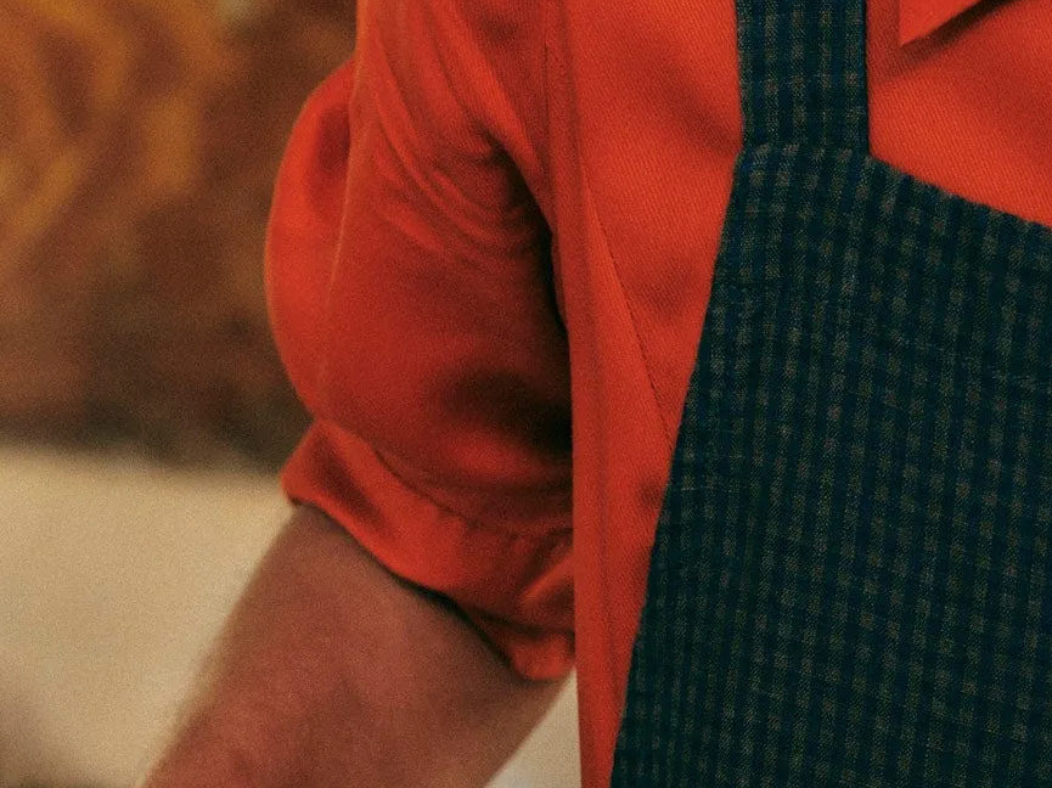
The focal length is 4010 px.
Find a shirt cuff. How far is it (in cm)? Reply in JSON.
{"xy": [446, 550], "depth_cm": 142.4}
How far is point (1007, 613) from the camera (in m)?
1.189
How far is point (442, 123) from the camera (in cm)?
128.6
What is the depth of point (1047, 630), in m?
1.188
